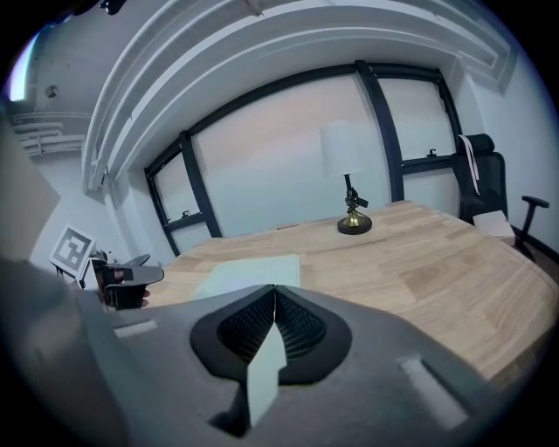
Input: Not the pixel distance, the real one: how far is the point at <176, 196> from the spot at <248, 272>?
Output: 61.9in
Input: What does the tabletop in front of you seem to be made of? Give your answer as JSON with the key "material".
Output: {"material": "wood"}
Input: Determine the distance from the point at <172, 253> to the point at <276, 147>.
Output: 74.6in
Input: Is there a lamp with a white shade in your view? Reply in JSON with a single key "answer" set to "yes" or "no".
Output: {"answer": "yes"}
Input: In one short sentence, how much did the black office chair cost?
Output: I can't tell the chair's price from this photo.
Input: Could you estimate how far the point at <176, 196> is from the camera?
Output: 51.5in
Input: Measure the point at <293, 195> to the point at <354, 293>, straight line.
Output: 33.9in
